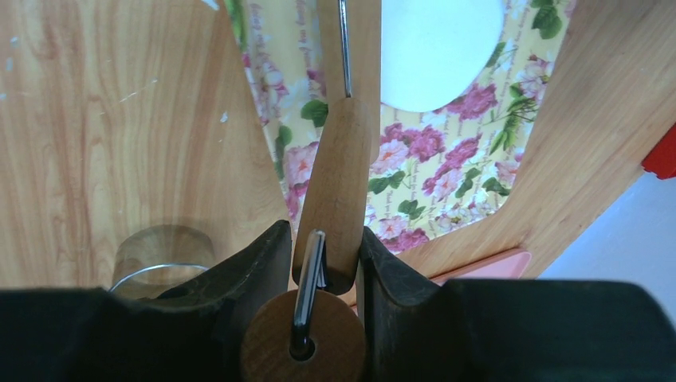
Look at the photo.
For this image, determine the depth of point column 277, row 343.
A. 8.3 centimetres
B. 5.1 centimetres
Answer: A.
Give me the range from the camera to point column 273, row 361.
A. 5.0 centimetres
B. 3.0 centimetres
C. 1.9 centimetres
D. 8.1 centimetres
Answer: D.
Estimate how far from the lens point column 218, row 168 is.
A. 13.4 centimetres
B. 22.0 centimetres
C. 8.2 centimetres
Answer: B.
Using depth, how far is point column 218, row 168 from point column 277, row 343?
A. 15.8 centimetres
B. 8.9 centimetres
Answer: A.
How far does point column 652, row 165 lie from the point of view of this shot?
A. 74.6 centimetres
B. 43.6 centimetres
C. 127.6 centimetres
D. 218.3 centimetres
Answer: B.
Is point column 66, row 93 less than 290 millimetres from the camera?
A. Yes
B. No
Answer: A.
